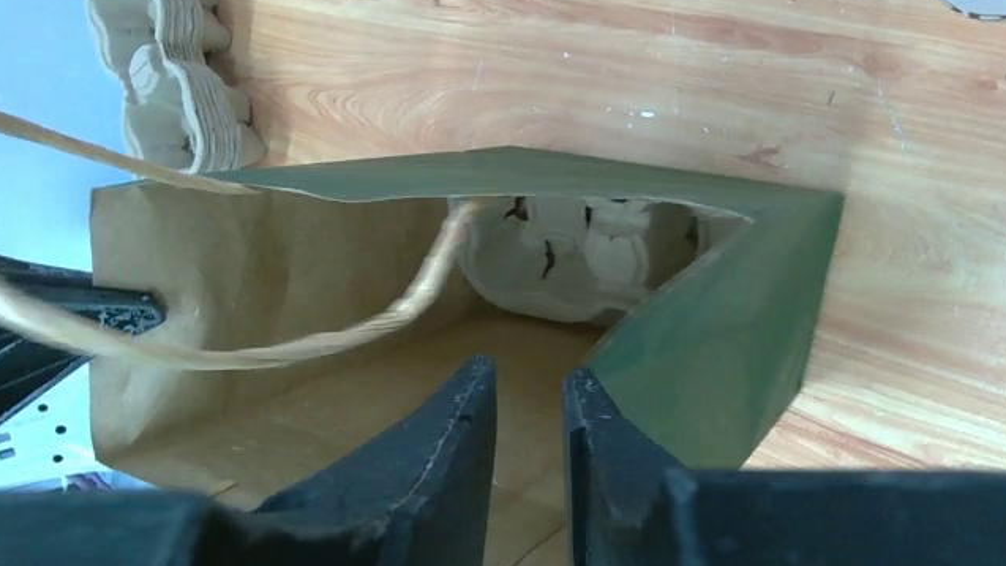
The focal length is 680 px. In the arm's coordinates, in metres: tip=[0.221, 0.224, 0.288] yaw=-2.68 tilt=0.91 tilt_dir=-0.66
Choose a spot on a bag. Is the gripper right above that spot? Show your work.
Bag: pixel (274, 253)
Where the gripper would land: (783, 282)
Offset right in the picture: about -0.155 m
Offset up in the picture: about 0.023 m
Picture right, in the arm's axes = (cos(yaw), sin(yaw)) = (cos(-2.68), sin(-2.68)) = (-0.895, -0.445)
Picture up, in the arm's axes = (-sin(yaw), cos(yaw)) = (0.445, -0.895)
Move = offset right * picture right + offset up * picture up = -0.155 * (-0.895, -0.445) + 0.023 * (0.445, -0.895) = (0.149, 0.048) m
Goal = tip + move = (0.221, 0.224) + (0.149, 0.048) = (0.370, 0.272) m
Length of the move = sqrt(0.149^2 + 0.048^2) = 0.157 m
Lined up (within 0.02 m)? 0.157 >= 0.02, so no
